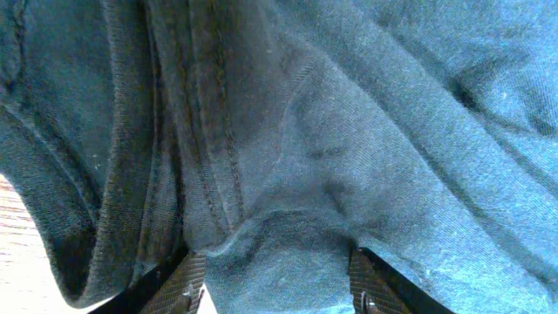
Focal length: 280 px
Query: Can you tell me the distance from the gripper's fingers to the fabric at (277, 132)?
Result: Approx. 4.2 centimetres.
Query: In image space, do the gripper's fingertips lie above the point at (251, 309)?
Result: Yes.
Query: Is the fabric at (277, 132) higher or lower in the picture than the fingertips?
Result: Higher.
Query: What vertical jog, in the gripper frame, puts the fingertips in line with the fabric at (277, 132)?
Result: 4.1 centimetres up.
